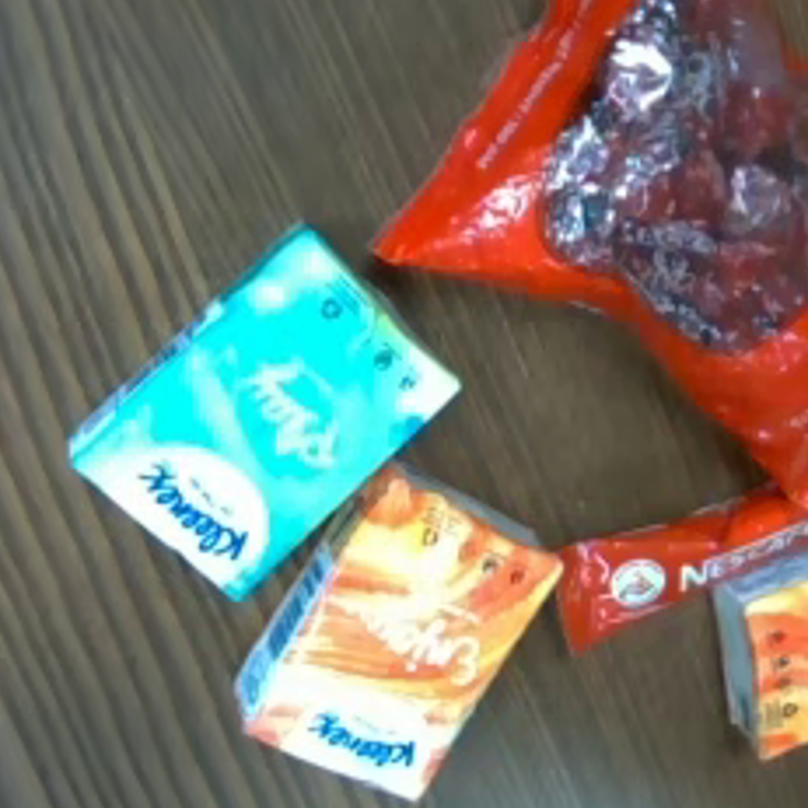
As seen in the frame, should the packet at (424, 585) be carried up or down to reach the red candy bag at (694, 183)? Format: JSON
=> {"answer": "up"}
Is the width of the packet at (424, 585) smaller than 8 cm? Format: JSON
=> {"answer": true}
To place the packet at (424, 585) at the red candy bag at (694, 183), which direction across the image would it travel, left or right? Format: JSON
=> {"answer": "right"}
